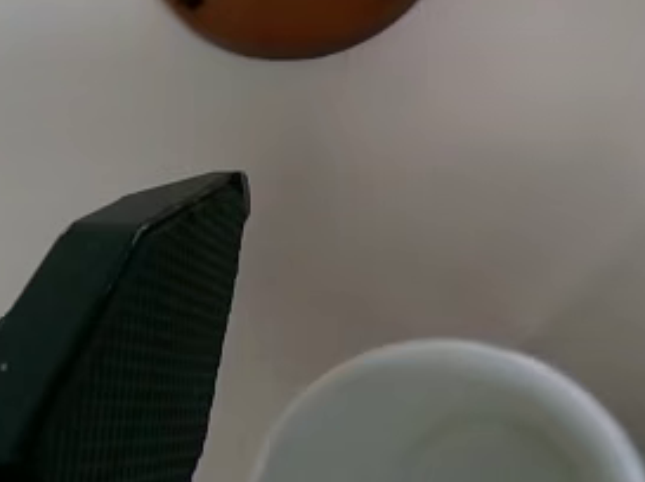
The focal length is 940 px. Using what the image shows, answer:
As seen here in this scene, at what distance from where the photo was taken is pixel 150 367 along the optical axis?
7.9 cm

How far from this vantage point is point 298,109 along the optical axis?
29.2 centimetres

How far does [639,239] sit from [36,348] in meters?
0.22

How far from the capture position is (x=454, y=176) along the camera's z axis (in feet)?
0.91

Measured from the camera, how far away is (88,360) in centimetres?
7.0

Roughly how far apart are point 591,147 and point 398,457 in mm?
104

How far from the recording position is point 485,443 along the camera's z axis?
0.26m

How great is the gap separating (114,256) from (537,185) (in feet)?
0.68

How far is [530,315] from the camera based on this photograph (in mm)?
261

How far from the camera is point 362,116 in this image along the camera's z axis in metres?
0.29

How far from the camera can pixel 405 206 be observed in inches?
10.92

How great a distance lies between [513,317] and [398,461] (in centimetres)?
5.0

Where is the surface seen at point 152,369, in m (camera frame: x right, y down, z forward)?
(-0.013, 0.010, 0.080)

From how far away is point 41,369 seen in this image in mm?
68

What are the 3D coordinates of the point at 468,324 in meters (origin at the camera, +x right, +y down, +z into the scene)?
(0.042, 0.024, 0.264)

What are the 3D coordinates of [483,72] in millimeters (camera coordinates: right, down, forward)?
(49, -52, 280)

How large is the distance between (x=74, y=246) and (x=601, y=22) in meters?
0.23

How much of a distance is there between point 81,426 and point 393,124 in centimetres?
22.3
